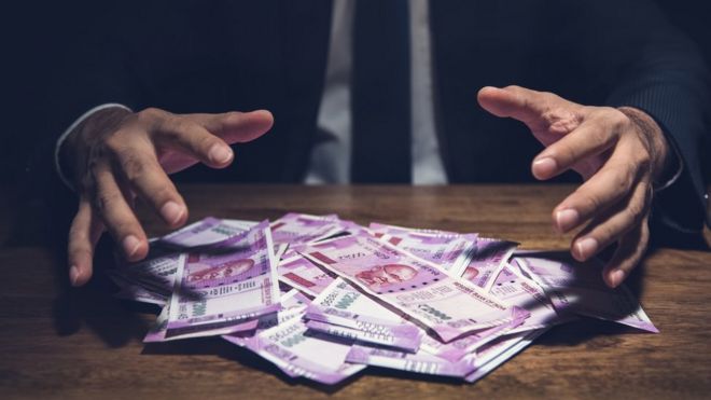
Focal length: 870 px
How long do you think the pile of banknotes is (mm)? 380 mm
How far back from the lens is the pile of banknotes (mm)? 612 mm
